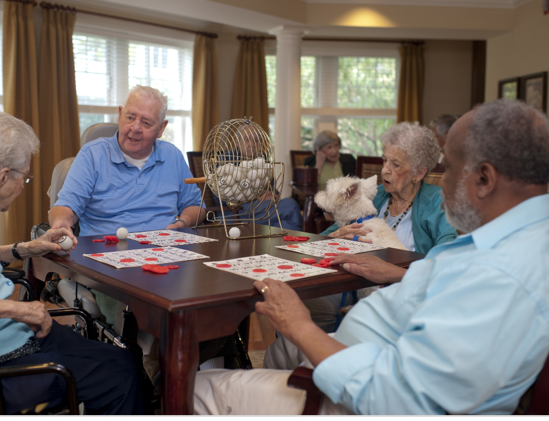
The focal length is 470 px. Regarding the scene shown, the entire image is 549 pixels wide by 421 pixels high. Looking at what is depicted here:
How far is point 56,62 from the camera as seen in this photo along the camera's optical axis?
4684mm

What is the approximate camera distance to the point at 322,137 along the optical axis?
4.91 meters

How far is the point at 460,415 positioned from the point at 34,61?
4864 millimetres

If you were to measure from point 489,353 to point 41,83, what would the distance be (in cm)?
489

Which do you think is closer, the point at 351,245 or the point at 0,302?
the point at 0,302

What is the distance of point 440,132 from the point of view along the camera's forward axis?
407cm

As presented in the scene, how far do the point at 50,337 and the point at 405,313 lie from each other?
95 centimetres

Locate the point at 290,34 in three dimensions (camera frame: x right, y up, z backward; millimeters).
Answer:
(183, 1995, -5371)

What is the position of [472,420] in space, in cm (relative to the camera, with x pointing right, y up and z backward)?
(32, -34, -78)

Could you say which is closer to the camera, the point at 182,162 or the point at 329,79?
the point at 182,162

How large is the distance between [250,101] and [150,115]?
4139 mm

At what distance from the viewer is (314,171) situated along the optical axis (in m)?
4.14

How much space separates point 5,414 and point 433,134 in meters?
1.74

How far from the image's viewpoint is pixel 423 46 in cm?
671

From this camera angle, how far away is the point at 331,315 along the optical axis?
1.81 metres

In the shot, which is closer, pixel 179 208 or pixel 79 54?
pixel 179 208

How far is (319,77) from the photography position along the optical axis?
6707 mm

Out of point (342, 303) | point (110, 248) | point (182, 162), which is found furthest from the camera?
point (182, 162)

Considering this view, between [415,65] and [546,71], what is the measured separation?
2031mm

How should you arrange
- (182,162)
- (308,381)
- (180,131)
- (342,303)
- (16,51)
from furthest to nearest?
(180,131) > (16,51) > (182,162) > (342,303) > (308,381)

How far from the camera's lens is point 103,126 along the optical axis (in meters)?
2.55

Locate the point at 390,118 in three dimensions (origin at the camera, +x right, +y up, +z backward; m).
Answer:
(1.71, 1.35, -6.96)

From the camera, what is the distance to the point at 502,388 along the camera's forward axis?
2.67 ft
